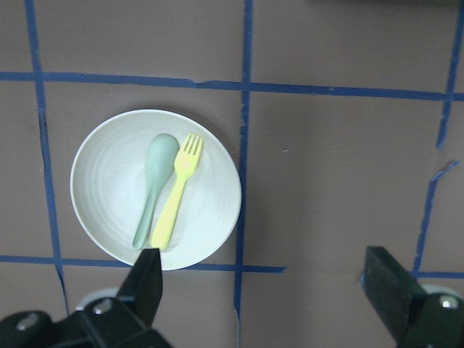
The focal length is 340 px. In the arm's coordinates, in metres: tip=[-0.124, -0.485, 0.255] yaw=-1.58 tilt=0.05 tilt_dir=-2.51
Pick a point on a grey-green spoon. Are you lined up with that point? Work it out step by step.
Grey-green spoon: at (163, 148)
Spot straight below the gripper: (245, 151)
Error right in the image ≈ -0.097 m
Error up in the image ≈ 0.009 m
Image right, in the arm's axes = (cos(yaw), sin(yaw)) = (cos(-1.58), sin(-1.58)) = (-0.009, -1.000)
Image up, in the arm's axes = (-sin(yaw), cos(yaw)) = (1.000, -0.009)
Move = error right × image right + error up × image up = -0.097 × (-0.009, -1.000) + 0.009 × (1.000, -0.009) = (0.010, 0.097) m
Goal = tip + move = (-0.124, -0.485) + (0.010, 0.097) = (-0.114, -0.388) m
Distance to move = √(0.010² + 0.097²) = 0.098 m
Lined up (within 0.02 m)? 0.098 ≥ 0.02, so no
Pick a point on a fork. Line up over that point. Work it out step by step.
Fork: at (185, 162)
Spot straight below the gripper: (245, 151)
Error right in the image ≈ -0.071 m
Error up in the image ≈ -0.009 m
Image right, in the arm's axes = (cos(yaw), sin(yaw)) = (cos(-1.58), sin(-1.58)) = (-0.009, -1.000)
Image up, in the arm's axes = (-sin(yaw), cos(yaw)) = (1.000, -0.009)
Move = error right × image right + error up × image up = -0.071 × (-0.009, -1.000) + (-0.009) × (1.000, -0.009) = (-0.008, 0.071) m
Goal = tip + move = (-0.124, -0.485) + (-0.008, 0.071) = (-0.132, -0.414) m
Distance to move = √((-0.008)² + 0.071²) = 0.071 m
Already lined up (within 0.02 m)? 0.071 ≥ 0.02, so no
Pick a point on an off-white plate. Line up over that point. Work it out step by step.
Off-white plate: at (106, 184)
Spot straight below the gripper: (245, 151)
Error right in the image ≈ -0.173 m
Error up in the image ≈ -0.037 m
Image right, in the arm's axes = (cos(yaw), sin(yaw)) = (cos(-1.58), sin(-1.58)) = (-0.009, -1.000)
Image up, in the arm's axes = (-sin(yaw), cos(yaw)) = (1.000, -0.009)
Move = error right × image right + error up × image up = -0.173 × (-0.009, -1.000) + (-0.037) × (1.000, -0.009) = (-0.035, 0.173) m
Goal = tip + move = (-0.124, -0.485) + (-0.035, 0.173) = (-0.159, -0.312) m
Distance to move = √((-0.035)² + 0.173²) = 0.177 m
Already lined up (within 0.02 m)? 0.177 ≥ 0.02, so no
